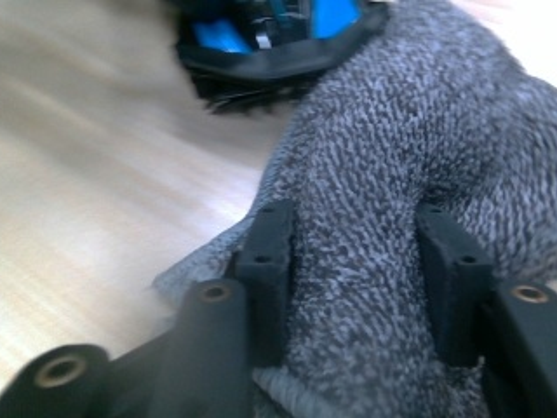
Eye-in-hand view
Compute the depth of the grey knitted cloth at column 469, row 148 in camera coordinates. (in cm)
9 centimetres
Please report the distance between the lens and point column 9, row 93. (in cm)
15 centimetres
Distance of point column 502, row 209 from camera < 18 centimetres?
yes
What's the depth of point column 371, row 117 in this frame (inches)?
4 inches
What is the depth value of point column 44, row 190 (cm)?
13 centimetres
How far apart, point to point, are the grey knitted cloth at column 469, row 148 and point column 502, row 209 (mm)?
16 millimetres
